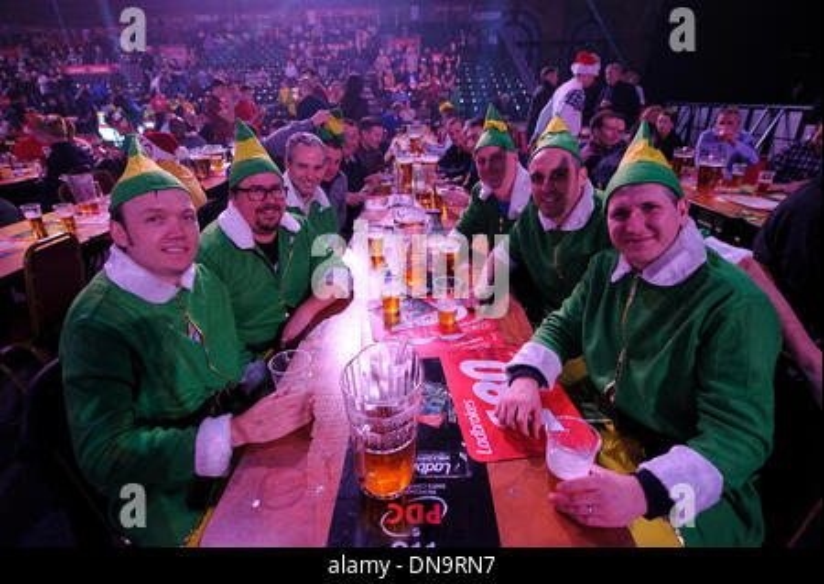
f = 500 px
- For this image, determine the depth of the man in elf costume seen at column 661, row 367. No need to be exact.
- approx. 42 inches
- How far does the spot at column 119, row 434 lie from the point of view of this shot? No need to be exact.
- approx. 36 inches
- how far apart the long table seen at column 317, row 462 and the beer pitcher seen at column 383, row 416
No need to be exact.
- approx. 7 inches
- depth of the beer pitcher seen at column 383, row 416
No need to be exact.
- approx. 34 inches
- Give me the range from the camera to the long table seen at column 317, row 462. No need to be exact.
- approx. 36 inches
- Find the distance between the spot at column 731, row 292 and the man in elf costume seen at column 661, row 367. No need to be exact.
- approx. 8 inches
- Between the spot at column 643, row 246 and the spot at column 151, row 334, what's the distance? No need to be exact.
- approx. 42 inches
